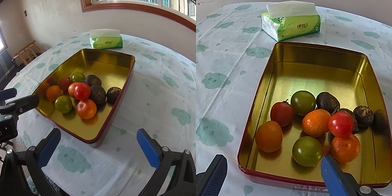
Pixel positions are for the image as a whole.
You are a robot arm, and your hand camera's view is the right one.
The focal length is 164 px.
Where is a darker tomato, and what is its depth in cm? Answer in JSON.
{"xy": [282, 114], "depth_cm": 21.7}
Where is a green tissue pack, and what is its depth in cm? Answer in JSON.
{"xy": [291, 19], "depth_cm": 34.0}
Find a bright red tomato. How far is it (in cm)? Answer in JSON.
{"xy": [341, 124], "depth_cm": 17.5}
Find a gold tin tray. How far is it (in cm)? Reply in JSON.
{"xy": [317, 72], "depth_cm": 29.8}
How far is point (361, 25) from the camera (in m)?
0.444
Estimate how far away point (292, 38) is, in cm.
37.9
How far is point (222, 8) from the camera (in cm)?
58.3
